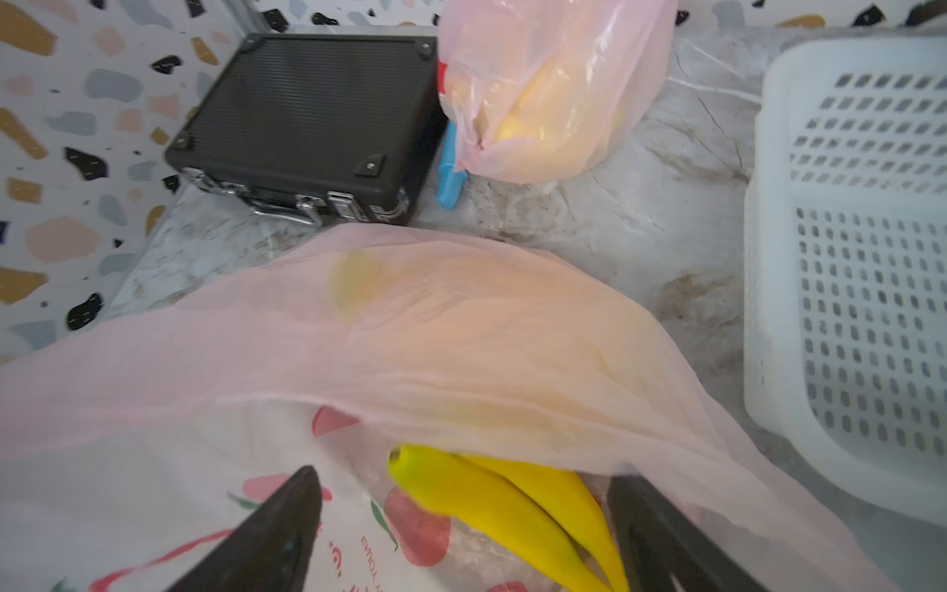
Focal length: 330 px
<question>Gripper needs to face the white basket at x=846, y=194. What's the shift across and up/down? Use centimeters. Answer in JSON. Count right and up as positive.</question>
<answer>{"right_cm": 29.8, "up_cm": 3.7}</answer>
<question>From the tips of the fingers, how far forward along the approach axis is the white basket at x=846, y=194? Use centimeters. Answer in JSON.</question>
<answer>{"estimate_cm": 20.7}</answer>
